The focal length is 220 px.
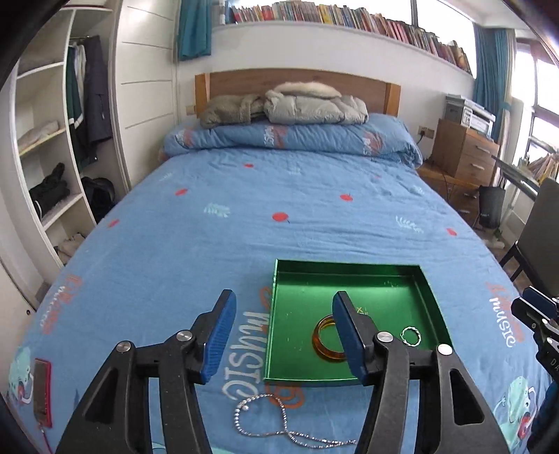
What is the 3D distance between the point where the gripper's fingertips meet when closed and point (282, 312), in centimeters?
23.1

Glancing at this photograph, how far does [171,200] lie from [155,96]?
1150 mm

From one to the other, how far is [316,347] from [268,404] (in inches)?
4.45

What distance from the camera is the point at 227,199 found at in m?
0.64

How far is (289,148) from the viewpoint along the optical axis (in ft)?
3.58

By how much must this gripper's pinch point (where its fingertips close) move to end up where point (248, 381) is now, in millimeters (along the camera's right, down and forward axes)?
(-49, 162, 116)

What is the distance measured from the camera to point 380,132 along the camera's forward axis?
1065 millimetres

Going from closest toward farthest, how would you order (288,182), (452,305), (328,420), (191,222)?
(328,420), (452,305), (191,222), (288,182)

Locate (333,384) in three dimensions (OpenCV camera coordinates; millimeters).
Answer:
(65, 196, 234)

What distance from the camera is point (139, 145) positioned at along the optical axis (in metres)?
1.09

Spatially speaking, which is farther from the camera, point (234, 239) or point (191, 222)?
point (191, 222)

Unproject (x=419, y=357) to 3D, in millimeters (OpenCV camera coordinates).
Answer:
(53, 47, 63)

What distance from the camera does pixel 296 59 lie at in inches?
46.51

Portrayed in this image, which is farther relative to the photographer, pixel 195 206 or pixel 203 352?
pixel 195 206

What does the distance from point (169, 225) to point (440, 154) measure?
198.6 centimetres

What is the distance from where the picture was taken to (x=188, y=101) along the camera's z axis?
1393mm

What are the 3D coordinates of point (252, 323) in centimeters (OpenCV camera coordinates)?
(-5.1, 13.7, 32.2)

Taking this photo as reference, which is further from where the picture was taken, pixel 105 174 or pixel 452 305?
pixel 105 174

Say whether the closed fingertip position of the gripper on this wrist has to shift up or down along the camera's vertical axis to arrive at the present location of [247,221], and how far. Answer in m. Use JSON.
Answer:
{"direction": "up", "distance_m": 0.077}

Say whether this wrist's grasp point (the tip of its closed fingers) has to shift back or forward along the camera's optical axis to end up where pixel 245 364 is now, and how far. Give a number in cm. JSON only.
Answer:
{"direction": "forward", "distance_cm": 13.5}

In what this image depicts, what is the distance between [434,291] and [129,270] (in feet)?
2.24

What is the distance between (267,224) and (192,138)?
0.88 m

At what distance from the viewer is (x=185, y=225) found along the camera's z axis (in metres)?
0.53

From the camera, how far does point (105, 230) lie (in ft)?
1.73

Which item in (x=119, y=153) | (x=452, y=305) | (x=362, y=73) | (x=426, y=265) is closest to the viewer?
(x=452, y=305)

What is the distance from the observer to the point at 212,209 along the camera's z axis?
59.5cm

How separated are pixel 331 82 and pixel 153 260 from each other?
1566 mm
